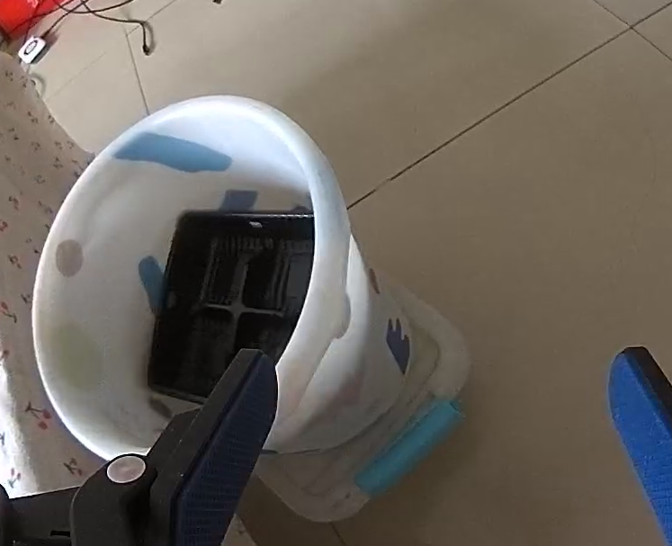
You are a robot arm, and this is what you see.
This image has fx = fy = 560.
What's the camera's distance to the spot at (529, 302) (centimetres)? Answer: 48.8 cm or so.
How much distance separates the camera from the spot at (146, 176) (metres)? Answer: Looks like 0.313 m.
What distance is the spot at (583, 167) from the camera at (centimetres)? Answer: I'd say 51.5 cm.
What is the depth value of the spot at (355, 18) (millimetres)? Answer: That's 702 mm.
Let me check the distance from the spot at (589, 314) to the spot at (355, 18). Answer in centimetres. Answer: Around 50.0 cm.
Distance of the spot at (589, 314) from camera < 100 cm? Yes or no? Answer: Yes.
